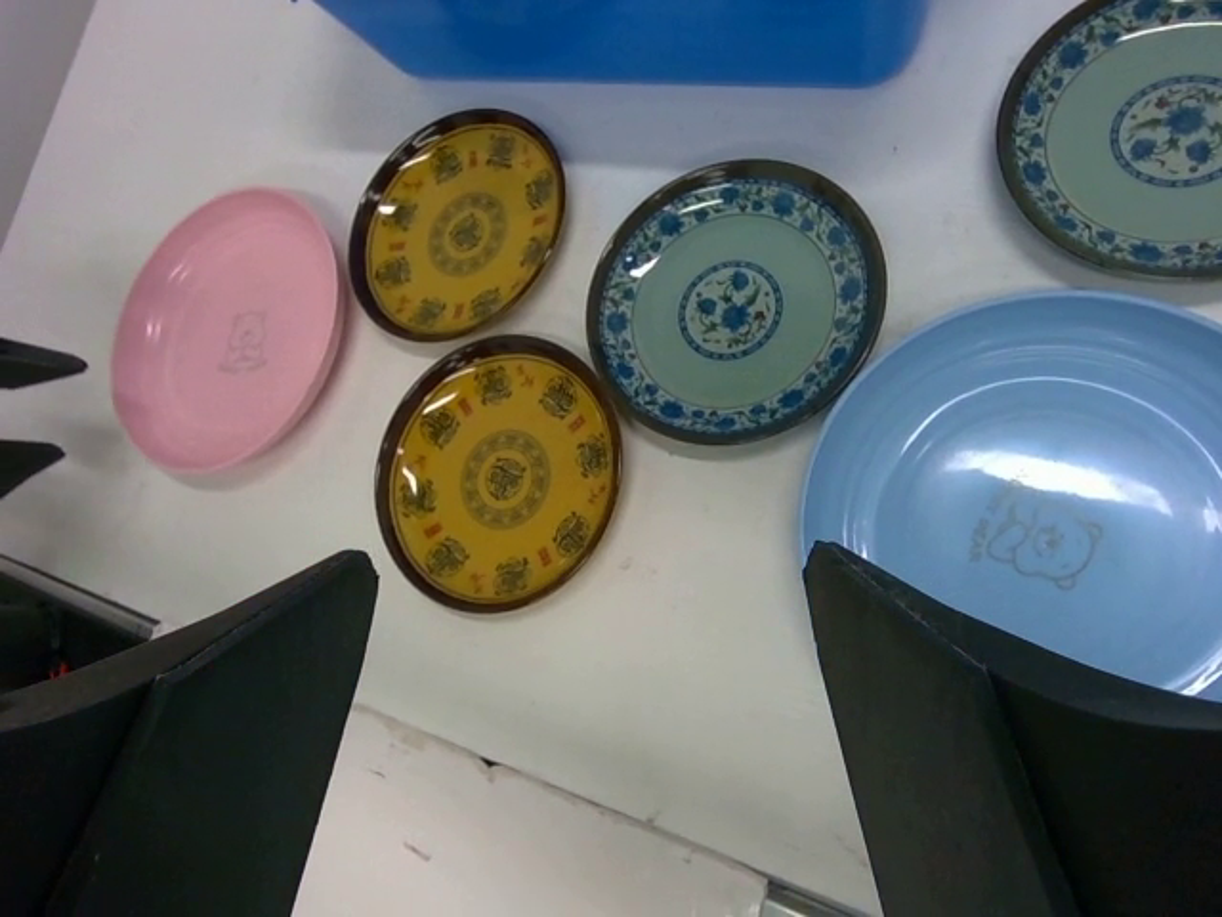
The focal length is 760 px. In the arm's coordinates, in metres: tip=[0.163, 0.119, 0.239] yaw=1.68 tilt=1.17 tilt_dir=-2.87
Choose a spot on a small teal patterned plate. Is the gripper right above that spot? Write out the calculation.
Small teal patterned plate: pixel (736, 306)
Going straight down, the gripper lands at: (783, 624)
Gap right in the image ≈ -0.012 m
Gap up in the image ≈ 0.164 m
Image right, in the arm's axes = (cos(yaw), sin(yaw)) = (cos(1.68), sin(1.68)) = (-0.109, 0.994)
Image up, in the arm's axes = (-sin(yaw), cos(yaw)) = (-0.994, -0.109)
Move = gap right × image right + gap up × image up = -0.012 × (-0.109, 0.994) + 0.164 × (-0.994, -0.109) = (-0.162, -0.030) m
Goal = tip + move = (0.163, 0.119) + (-0.162, -0.030) = (0.001, 0.089) m
Length of the move = √((-0.162)² + (-0.030)²) = 0.165 m
Lined up (within 0.02 m)? 0.165 ≥ 0.02, so no
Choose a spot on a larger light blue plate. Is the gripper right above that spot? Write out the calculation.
Larger light blue plate: pixel (1020, 463)
Going straight down, the gripper lands at: (783, 624)
Gap right in the image ≈ 0.110 m
Gap up in the image ≈ 0.066 m
Image right, in the arm's axes = (cos(yaw), sin(yaw)) = (cos(1.68), sin(1.68)) = (-0.109, 0.994)
Image up, in the arm's axes = (-sin(yaw), cos(yaw)) = (-0.994, -0.109)
Move = gap right × image right + gap up × image up = 0.110 × (-0.109, 0.994) + 0.066 × (-0.994, -0.109) = (-0.078, 0.102) m
Goal = tip + move = (0.163, 0.119) + (-0.078, 0.102) = (0.085, 0.221) m
Length of the move = √((-0.078)² + 0.102²) = 0.128 m
Lined up (within 0.02 m)? 0.128 ≥ 0.02, so no
